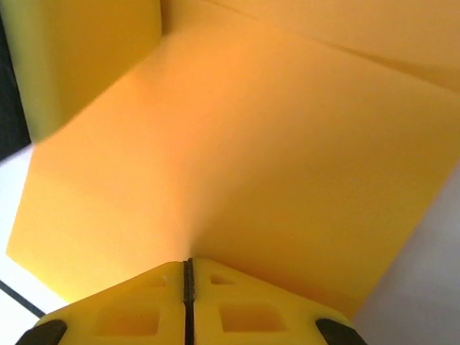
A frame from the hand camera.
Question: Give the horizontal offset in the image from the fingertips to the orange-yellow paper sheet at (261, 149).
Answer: Right 0.015 m

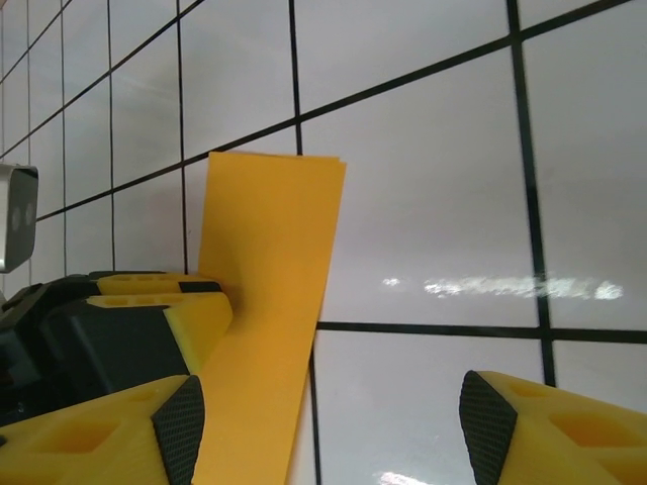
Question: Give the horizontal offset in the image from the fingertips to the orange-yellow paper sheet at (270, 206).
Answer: Left 0.030 m

